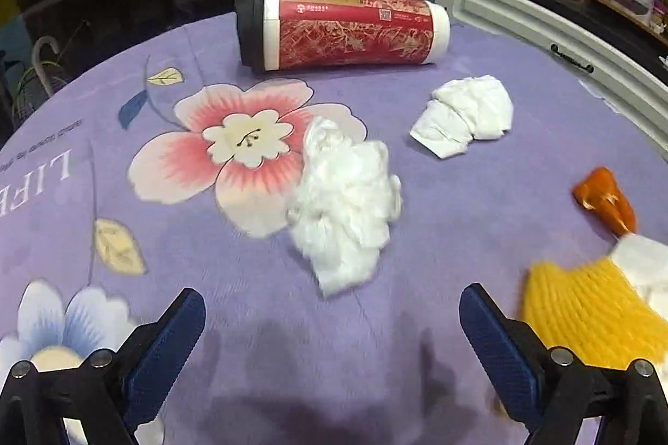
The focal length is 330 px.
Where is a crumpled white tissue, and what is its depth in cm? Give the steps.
Position in the image: (346, 207)
Endpoints: (323, 294), (361, 141)
Size in pixels = √((361 − 323)² + (294 − 141)²) = 158 px
Actual size ≈ 7.8 cm
Depth = focal length × actual size / size in pixels = 330 × 7.8 / 158 = 16.3 cm
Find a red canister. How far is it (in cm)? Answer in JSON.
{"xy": [343, 26], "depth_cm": 23.7}
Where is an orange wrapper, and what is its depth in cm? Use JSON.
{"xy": [606, 201], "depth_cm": 16.7}
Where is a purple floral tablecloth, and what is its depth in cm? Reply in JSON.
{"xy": [440, 223], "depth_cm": 18.1}
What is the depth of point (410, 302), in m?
0.152
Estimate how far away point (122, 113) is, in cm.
24.7
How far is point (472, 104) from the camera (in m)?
0.228
